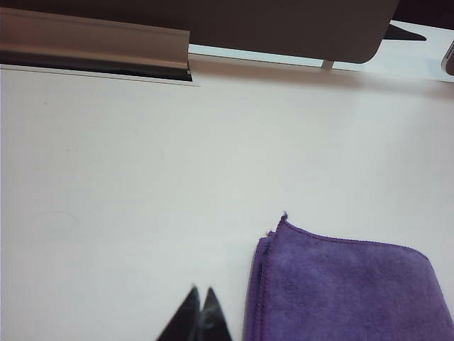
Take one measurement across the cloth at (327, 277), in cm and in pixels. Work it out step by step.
Actual size ~ 15.0 cm
Endpoints: (250, 277), (435, 277)
Apparent size = 435 - 250 = 185 px
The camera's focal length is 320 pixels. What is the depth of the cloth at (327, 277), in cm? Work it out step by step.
Depth = focal length * actual size / apparent size = 320 * 15.0 / 185 = 25.9 cm
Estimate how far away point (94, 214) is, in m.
0.280
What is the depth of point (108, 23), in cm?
54.4
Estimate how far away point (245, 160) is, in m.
0.387
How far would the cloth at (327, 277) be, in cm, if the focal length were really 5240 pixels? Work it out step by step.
Depth = focal length * actual size / apparent size = 5240 * 15.0 / 185 = 424.9 cm
